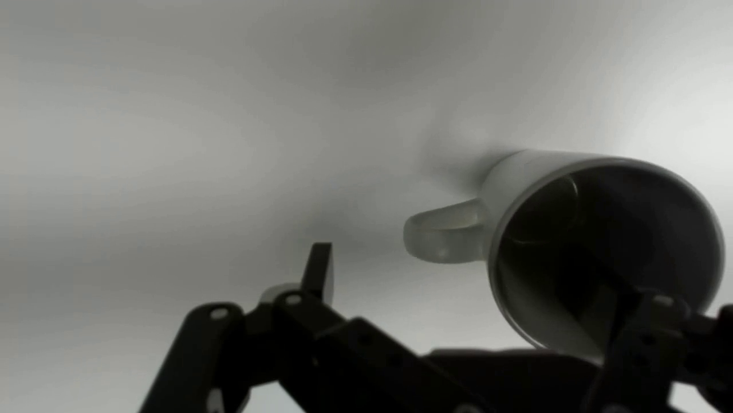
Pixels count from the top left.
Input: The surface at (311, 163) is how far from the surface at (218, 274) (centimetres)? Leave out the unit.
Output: 12.2
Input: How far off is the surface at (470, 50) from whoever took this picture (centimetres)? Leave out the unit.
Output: 27.0
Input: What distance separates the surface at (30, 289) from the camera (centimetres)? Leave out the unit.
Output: 36.9
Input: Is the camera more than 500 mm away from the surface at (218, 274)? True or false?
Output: false
